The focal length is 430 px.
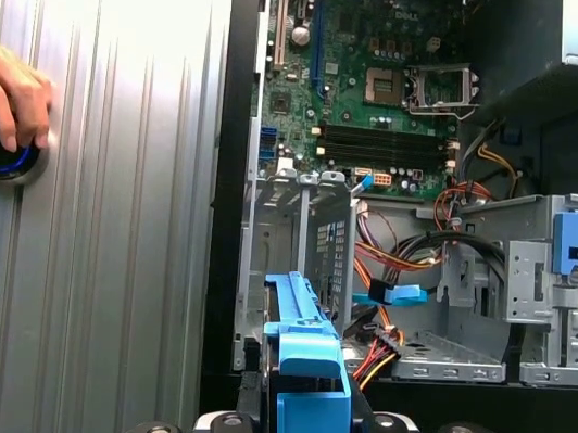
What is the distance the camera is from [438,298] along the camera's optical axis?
41.8 cm

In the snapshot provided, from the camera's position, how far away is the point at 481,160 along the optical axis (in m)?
0.487

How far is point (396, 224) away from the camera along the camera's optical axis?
473 mm

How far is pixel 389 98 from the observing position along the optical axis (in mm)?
467

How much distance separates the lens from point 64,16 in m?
0.447

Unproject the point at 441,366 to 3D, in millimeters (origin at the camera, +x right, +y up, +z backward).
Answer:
(106, -104, -299)

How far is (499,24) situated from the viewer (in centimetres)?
43.0

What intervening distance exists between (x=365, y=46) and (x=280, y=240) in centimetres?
23.0

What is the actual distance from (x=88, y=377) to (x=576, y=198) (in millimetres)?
462

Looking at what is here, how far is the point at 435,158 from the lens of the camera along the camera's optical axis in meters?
0.466

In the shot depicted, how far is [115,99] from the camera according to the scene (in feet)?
1.471

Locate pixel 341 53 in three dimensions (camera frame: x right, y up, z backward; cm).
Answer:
(5.6, 17.5, -46.6)

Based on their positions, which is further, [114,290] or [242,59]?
[114,290]

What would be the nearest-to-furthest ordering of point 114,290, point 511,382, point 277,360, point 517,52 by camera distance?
point 277,360 < point 511,382 < point 517,52 < point 114,290

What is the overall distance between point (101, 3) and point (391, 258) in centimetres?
40.1

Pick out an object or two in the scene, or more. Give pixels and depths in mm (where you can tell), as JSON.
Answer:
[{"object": "blue rail", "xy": [310, 354], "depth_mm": 120}, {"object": "drive cage", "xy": [297, 241]}]

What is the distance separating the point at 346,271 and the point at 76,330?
28.8cm

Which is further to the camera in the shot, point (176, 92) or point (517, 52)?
point (176, 92)
